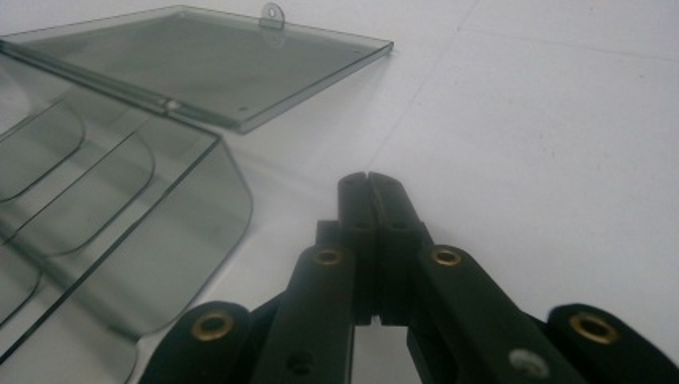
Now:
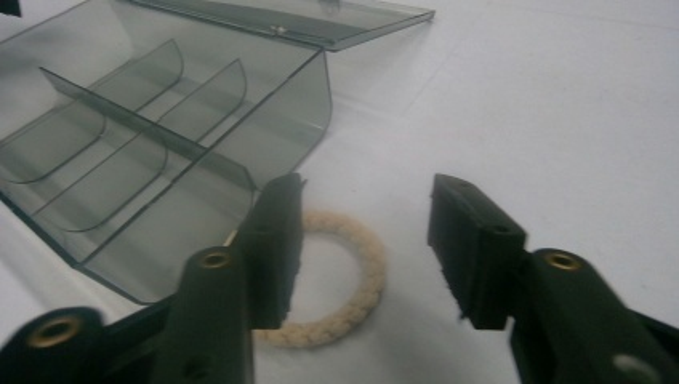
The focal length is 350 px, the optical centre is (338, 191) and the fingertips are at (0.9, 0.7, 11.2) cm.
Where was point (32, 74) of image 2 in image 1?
out of view
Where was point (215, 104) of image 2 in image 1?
[118, 184]
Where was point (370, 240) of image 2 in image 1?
out of view
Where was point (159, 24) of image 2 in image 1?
[46, 80]
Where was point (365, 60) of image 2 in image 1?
[308, 112]
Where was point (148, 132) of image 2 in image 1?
[15, 239]
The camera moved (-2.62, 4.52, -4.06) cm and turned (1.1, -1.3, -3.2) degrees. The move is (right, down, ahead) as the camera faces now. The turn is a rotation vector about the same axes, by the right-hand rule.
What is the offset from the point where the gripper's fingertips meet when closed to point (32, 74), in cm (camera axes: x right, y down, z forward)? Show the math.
Same point in image 1: out of view, so can't triangulate
Estimated depth ≈ 21.9 cm
Right of the camera ≈ -19.4 cm
Down from the camera ≈ -7.4 cm
Offset = (right, down, depth) − fingertips = (-19.4, -7.4, 21.9) − (0.9, 0.7, 11.2) = (-20.3, -8.1, 10.7) cm
Between the fingers? no
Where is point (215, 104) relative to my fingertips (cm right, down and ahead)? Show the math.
Same point in image 1: (118, 184)
Lens distortion: small
Without the rotation = (118, 184) rotated by (-1.1, 1.3, 3.2) degrees = (130, 179)
Parallax in x = 130 − 215 = -85 px
Pixels from centre = 130 − 338 = -208 px
Depth = (focal length × move right − pixels from centre × move ahead) ÷ parallax = (350 × (-2.62) − (-208) × (-4.06)) ÷ (-85) = (-917 − 844.48) ÷ (-85) = -1761.48 ÷ (-85) = 20.7 cm
Right of the camera = (x − centre x) × depth ÷ focal length = (215 − 338) × 20.7 ÷ 350 = -7.3 cm
Down from the camera = (y − centre y) × depth ÷ focal length = (104 − 191) × 20.7 ÷ 350 = -5.1 cm
Offset = (right, down, depth) − fingertips = (-7.3, -5.1, 20.7) − (0.9, 0.7, 11.2) = (-8.2, -5.8, 9.5) cm
Between the fingers? no
